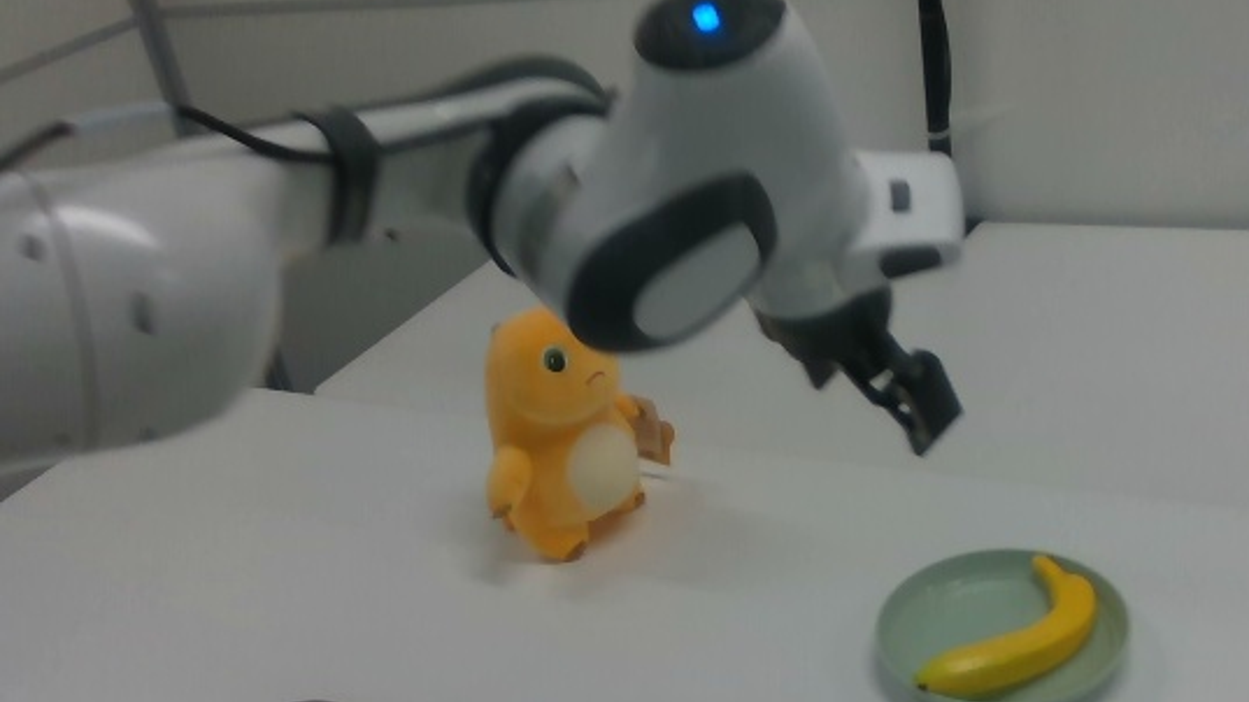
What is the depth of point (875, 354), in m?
0.82
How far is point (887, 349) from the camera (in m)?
0.82
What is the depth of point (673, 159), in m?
0.64
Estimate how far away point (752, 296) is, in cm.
76.4
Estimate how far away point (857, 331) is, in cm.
79.4
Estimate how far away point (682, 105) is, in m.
0.63
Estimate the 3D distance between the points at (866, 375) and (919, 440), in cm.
6.7
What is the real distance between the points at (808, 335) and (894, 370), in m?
0.06
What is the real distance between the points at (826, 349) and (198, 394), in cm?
37.0
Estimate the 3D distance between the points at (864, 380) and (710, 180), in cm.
22.6
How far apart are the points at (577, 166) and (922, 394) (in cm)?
25.8
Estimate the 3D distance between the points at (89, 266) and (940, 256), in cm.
41.4
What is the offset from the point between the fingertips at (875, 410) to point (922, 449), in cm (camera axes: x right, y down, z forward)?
2.6, 2.8, -3.2
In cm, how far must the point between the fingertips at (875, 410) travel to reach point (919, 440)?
5.3
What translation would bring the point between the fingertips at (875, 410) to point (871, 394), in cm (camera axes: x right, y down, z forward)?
-1.0, -0.3, -8.1
